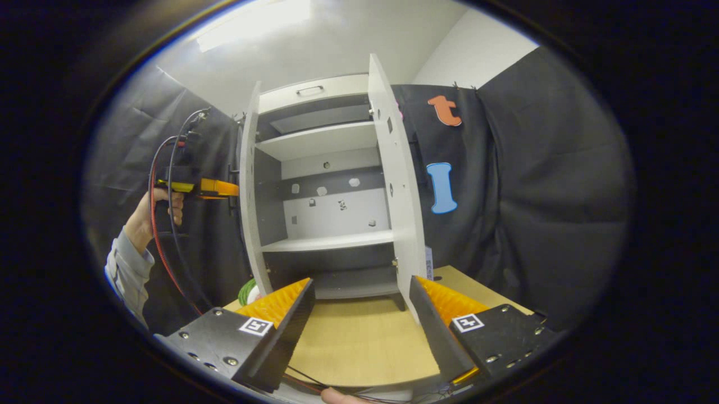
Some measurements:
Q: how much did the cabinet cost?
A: can't tell from the photo
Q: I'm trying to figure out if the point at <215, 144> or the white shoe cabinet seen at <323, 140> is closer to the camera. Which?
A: the white shoe cabinet seen at <323, 140>
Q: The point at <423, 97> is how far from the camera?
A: 0.885 m
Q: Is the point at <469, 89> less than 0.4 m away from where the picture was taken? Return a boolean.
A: false
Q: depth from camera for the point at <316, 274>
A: 0.858 m
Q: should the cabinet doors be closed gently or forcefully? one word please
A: gently
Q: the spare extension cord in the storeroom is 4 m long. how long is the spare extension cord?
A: the spare extension cord is 4 m long.
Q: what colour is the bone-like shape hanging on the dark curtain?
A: it's blue.
